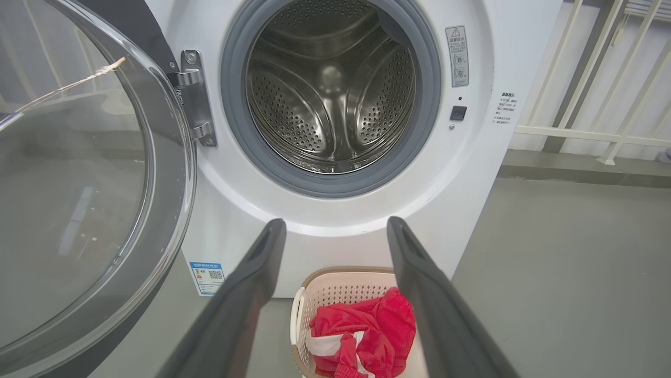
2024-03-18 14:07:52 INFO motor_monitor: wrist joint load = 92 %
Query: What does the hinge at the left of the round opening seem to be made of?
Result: Metal
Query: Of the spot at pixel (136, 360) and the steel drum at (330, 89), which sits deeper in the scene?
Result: The steel drum at (330, 89)
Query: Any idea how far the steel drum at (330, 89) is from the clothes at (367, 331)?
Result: About 57.2cm
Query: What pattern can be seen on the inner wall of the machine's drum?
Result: The drum wall is dotted with many small round holes.
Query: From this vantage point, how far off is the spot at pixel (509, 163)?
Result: About 123.4cm
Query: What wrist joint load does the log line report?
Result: 92 %
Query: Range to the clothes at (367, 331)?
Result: About 39.7cm
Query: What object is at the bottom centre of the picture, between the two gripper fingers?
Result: It is a laundry basket with red and white fabric in it.
